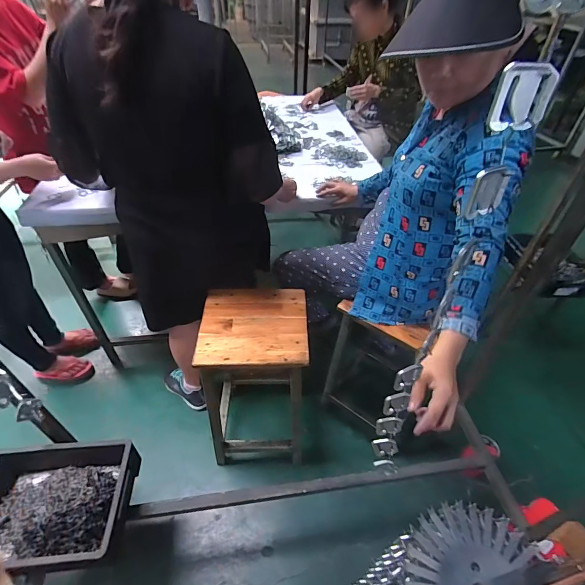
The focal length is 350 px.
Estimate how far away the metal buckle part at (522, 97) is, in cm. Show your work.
Opposite edges: (550, 63), (490, 130)
Real size ≈ 5.7 cm
Apparent size = √((550 − 490)² + (130 − 63)²) = 90 px
Distance = focal length × real size / apparent size = 350 × 5.7 / 90 = 22.2 cm
